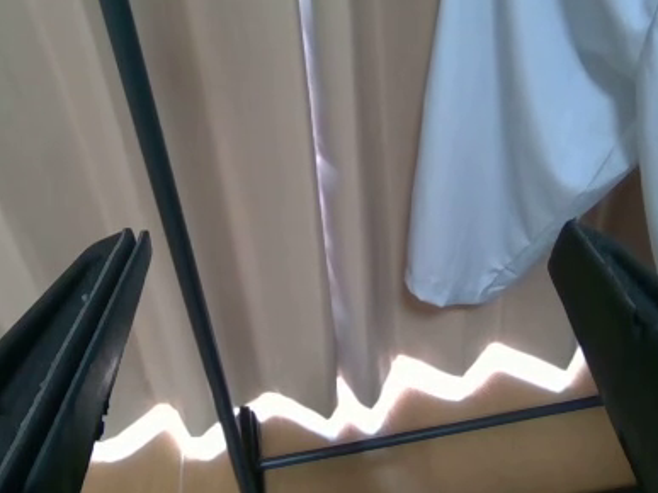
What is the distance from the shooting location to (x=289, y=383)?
93.6 centimetres

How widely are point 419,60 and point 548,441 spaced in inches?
24.73

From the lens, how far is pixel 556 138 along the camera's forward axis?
629 millimetres

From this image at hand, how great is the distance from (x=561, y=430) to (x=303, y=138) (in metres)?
0.636

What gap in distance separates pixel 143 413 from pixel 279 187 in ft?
1.671

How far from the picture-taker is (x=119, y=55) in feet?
1.414

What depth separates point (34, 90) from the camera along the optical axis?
601 millimetres

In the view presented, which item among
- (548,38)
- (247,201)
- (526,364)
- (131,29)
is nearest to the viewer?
(131,29)

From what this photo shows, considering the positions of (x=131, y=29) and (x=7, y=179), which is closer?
(x=131, y=29)

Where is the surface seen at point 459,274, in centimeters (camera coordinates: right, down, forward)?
(18.0, 3.9, 77.1)

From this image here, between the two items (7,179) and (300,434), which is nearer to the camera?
(7,179)

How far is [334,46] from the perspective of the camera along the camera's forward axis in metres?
0.603

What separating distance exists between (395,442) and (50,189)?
64.3 cm

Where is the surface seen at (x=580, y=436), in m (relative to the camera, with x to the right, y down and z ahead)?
(0.404, 0.306, 0.886)

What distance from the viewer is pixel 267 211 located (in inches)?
29.31

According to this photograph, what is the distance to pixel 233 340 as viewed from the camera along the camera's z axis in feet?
2.897

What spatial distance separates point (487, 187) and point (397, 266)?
7.10 inches

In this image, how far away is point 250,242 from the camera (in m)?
0.785

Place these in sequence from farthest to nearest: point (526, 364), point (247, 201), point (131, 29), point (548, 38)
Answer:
point (526, 364)
point (247, 201)
point (548, 38)
point (131, 29)

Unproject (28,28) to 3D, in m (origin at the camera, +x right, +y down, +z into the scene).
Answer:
(-0.317, -0.230, 0.569)

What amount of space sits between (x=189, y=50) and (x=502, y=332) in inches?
27.15

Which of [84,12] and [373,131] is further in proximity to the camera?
[373,131]

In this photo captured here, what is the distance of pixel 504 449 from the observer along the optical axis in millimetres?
877
